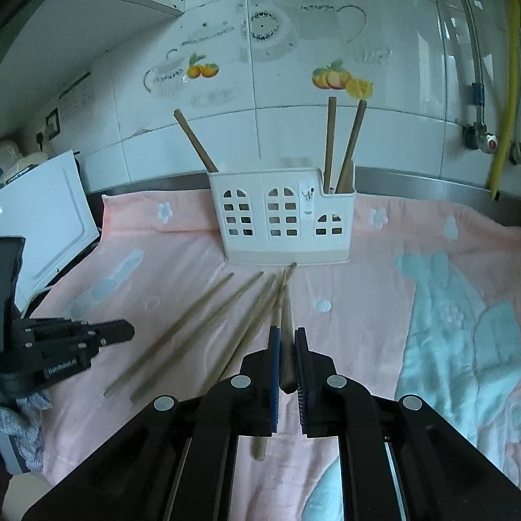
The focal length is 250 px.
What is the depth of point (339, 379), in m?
0.078
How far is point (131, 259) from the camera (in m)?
0.409
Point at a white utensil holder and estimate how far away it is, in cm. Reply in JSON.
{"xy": [274, 216], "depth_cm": 31.8}
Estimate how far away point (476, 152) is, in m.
0.307
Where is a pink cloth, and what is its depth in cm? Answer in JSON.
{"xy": [172, 227], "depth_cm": 47.1}
